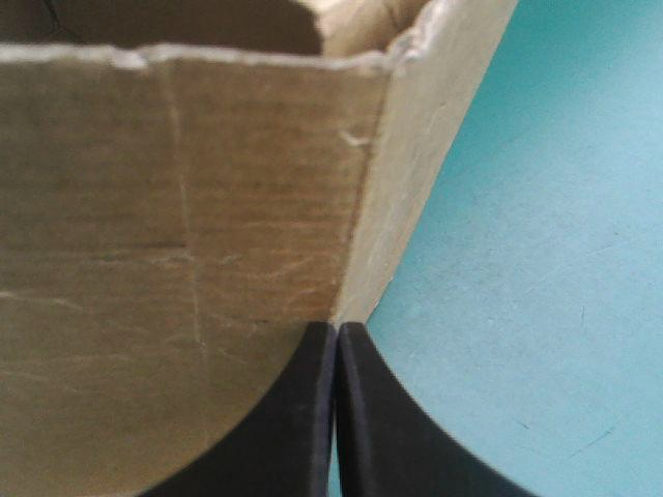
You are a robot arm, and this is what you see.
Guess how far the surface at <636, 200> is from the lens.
29.4 cm
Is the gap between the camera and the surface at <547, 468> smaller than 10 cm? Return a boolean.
false
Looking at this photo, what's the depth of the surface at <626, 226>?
28.5 cm
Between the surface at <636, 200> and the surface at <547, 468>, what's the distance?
16.0 cm
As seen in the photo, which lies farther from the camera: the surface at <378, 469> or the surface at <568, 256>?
the surface at <568, 256>
